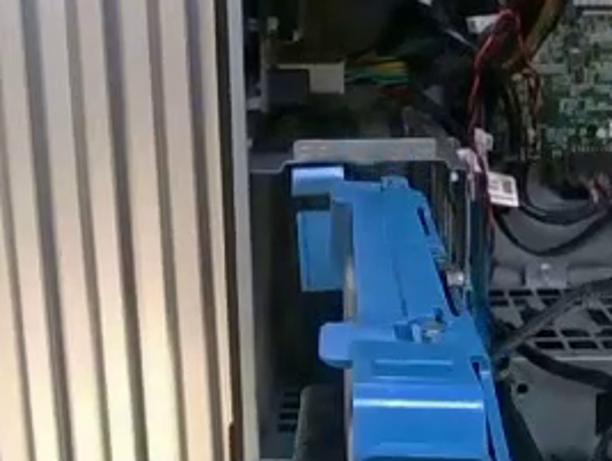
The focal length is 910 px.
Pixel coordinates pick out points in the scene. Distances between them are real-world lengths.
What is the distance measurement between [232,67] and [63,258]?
0.23 metres

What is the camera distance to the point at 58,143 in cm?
46.0

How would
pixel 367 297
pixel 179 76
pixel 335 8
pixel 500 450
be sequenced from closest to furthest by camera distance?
1. pixel 500 450
2. pixel 367 297
3. pixel 335 8
4. pixel 179 76

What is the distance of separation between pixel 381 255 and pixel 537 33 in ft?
0.61

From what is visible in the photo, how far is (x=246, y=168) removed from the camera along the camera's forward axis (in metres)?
0.28

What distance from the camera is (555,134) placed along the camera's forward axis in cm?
42.3

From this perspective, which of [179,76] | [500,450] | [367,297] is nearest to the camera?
[500,450]

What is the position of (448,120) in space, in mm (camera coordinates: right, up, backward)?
(59, 46, -373)

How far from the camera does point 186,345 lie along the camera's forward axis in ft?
1.55

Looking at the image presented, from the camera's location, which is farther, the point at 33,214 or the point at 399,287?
the point at 33,214

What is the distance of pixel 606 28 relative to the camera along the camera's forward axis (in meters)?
0.41

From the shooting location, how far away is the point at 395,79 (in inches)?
14.17

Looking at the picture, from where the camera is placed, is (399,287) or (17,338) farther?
(17,338)

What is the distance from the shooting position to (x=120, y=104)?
0.45m

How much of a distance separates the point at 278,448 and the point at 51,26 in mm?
244

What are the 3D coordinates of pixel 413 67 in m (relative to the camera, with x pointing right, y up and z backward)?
(0.044, 0.066, -0.363)

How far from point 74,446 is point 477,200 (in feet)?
0.85

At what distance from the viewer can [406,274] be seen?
0.19m

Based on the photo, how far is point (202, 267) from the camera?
1.527ft

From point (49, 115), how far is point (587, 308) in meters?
0.28

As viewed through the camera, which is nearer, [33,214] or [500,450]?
[500,450]

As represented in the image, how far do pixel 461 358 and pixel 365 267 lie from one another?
0.175 ft

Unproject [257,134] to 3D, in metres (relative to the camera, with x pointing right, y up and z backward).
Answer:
(-0.015, 0.031, -0.292)
